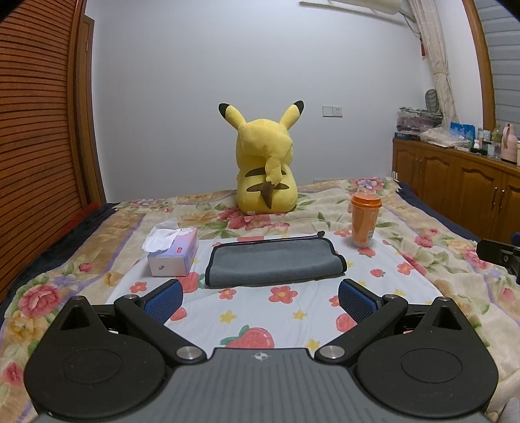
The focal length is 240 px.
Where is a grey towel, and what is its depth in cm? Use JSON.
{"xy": [273, 263], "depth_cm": 54.4}
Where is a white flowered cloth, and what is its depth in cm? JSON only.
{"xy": [260, 312], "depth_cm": 41.5}
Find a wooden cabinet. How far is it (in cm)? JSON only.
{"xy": [455, 188], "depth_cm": 119.2}
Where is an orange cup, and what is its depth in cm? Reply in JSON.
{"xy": [364, 219], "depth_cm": 58.0}
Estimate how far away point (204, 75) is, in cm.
155.3
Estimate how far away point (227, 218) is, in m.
0.914
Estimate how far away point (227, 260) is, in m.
0.563
